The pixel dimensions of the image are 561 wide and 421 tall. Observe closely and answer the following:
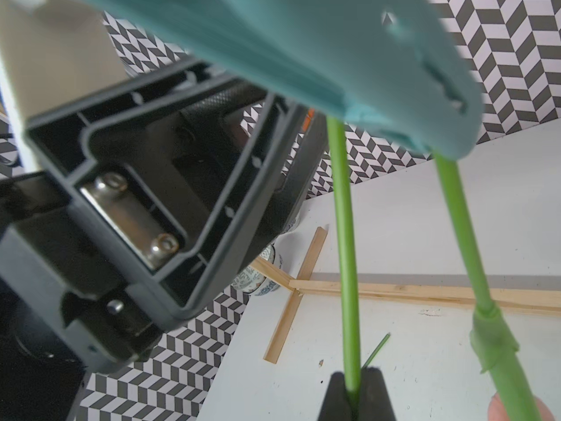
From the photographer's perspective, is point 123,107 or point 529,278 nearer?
point 123,107

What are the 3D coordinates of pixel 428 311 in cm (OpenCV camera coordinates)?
(19.5, 12.4, 36.1)

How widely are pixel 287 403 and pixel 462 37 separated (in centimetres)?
55.4

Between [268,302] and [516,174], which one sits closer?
[516,174]

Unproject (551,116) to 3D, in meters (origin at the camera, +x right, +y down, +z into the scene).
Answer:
(0.387, -0.128, 0.363)

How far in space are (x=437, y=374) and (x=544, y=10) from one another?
0.410 m

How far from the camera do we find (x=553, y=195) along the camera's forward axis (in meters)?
0.309

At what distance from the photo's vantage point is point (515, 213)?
336mm

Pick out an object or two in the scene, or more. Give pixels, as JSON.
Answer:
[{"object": "blue clothespin", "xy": [304, 24]}]

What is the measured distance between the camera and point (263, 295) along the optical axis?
2.233ft

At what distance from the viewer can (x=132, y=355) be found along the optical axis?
9.8 centimetres

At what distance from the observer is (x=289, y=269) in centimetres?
65.6

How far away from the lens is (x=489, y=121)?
0.415 metres

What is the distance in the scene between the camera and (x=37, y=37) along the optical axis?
0.115 meters

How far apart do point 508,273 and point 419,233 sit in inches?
5.64

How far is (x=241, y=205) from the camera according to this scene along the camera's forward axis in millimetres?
88

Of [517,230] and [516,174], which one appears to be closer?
[517,230]

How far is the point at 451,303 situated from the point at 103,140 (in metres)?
0.372
